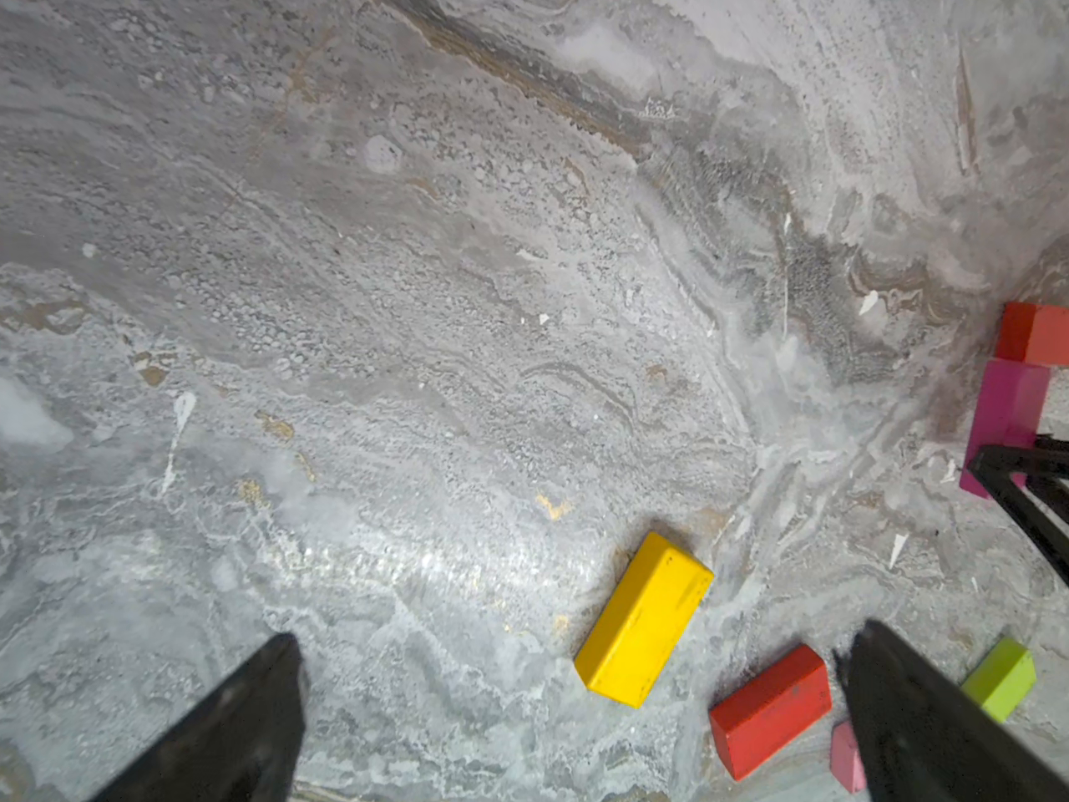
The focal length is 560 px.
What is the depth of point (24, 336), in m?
0.140
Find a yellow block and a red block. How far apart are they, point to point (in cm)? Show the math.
Yellow block: pixel (661, 589), depth ≈ 21.8 cm
Red block: pixel (784, 701), depth ≈ 26.1 cm
Offset across the image ≈ 9.2 cm
Depth offset = 26.1 − 21.8 = 4.3 cm
Straight-line distance = √(offset across the image² + depth offset²) = √(9.2² + 4.3²) = 10.2 cm
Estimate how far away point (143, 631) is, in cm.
16.1
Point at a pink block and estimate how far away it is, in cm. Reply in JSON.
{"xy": [1012, 380], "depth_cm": 27.4}
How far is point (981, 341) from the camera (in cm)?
29.4
